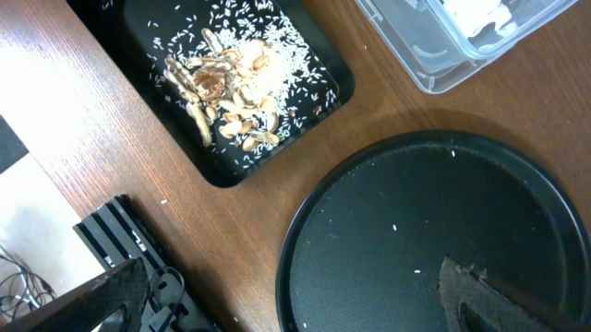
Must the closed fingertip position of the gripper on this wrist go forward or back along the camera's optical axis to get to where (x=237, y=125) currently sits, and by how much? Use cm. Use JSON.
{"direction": "forward", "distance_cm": 24.7}

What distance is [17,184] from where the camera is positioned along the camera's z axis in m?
1.175

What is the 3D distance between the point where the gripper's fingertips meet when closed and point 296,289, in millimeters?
286

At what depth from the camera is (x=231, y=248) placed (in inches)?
14.09

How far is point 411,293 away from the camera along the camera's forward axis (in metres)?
0.360

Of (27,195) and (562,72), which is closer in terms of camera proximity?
(562,72)

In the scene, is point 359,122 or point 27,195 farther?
point 27,195

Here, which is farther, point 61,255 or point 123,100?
point 61,255

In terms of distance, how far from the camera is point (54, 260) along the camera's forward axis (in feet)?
3.919

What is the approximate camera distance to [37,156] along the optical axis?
1.147 feet

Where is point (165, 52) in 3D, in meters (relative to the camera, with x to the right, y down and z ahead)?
(-0.150, -0.132, 0.341)

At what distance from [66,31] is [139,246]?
10.26 inches

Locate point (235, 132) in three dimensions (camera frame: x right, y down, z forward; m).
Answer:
(-0.069, -0.040, 0.343)

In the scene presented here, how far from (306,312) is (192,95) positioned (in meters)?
0.288

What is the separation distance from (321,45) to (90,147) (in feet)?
0.966

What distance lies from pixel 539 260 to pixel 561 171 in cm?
11.2

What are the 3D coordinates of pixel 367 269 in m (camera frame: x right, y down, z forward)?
(0.084, 0.123, 0.358)

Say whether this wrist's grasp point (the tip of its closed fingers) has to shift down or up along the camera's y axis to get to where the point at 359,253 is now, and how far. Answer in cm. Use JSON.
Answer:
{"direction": "down", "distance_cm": 6.9}

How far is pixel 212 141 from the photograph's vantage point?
1.134ft

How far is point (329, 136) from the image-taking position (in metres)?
0.352

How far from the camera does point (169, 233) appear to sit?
356mm

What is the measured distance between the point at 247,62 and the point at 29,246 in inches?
55.05

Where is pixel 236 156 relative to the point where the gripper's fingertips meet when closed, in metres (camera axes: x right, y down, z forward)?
(-0.068, -0.046, 0.253)

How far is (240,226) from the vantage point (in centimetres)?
35.6

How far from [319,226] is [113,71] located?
300 millimetres
